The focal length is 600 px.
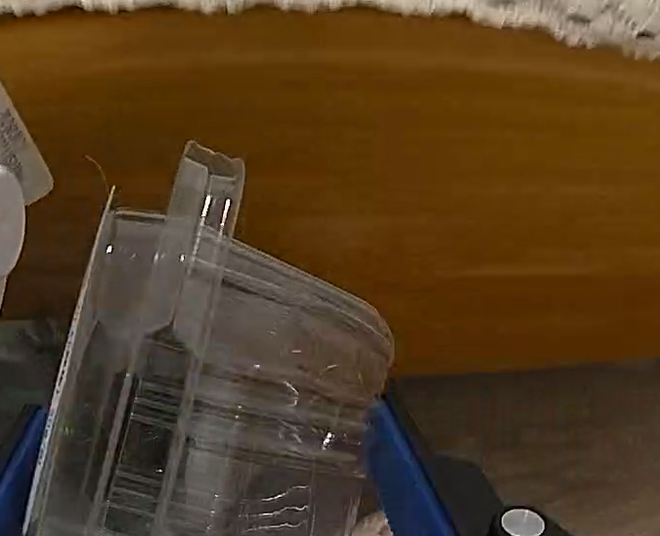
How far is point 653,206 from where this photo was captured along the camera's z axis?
0.287 metres

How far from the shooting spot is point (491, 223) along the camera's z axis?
29.8 centimetres

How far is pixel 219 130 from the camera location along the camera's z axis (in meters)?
0.224

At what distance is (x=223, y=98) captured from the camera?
211mm

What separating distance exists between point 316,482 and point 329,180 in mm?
168

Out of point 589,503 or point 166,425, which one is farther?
point 589,503

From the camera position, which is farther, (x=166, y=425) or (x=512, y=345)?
(x=512, y=345)

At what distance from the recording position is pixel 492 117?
22.9 centimetres

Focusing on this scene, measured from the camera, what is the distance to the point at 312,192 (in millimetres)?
265

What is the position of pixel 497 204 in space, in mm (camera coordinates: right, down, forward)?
(82, -30, 284)

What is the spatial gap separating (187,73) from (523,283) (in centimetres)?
24.4

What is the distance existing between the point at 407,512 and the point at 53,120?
193 mm

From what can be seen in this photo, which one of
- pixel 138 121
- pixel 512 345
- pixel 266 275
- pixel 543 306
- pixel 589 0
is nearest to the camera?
pixel 266 275

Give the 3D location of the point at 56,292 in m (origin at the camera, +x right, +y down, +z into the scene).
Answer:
(-0.157, 0.015, 0.323)

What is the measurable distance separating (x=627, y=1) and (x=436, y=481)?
7.32 inches

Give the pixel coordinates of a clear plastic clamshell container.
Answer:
(207, 468)

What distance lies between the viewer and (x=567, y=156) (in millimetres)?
251

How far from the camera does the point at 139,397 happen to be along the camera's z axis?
3.64 inches
